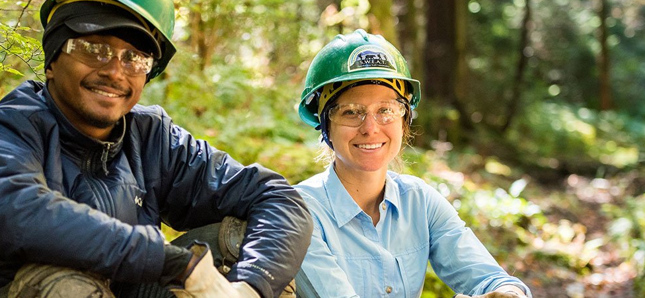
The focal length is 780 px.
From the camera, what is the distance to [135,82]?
9.07ft

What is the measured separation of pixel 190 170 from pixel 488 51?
1977 cm

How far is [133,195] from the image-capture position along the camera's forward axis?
2.82 metres

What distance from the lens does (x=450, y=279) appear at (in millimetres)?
3365

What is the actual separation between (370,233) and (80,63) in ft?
4.68

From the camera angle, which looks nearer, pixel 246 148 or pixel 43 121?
pixel 43 121

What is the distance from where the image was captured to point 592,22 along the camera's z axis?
94.5 feet

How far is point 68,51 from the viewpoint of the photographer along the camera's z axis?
2.67m

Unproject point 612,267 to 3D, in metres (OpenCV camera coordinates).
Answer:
(3.08, 1.25, 8.75)

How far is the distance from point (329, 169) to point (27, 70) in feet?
11.3

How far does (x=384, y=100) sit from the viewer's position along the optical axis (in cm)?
337

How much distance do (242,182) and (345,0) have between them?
877 cm

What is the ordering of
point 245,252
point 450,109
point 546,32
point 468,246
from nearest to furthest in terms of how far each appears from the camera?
point 245,252 → point 468,246 → point 450,109 → point 546,32

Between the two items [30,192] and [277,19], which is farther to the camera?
[277,19]

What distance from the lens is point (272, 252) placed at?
2725 mm

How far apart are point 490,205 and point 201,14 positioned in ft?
12.3

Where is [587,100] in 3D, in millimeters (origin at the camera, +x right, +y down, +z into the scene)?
(9370, -1779, 28709)

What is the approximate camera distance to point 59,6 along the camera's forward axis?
274cm

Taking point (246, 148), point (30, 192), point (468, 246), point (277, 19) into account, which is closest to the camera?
point (30, 192)

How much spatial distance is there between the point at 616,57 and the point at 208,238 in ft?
99.6

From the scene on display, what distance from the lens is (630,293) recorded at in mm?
7525

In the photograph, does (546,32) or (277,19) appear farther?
(546,32)

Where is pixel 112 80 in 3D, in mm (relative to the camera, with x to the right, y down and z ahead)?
(-744, -243, 2686)
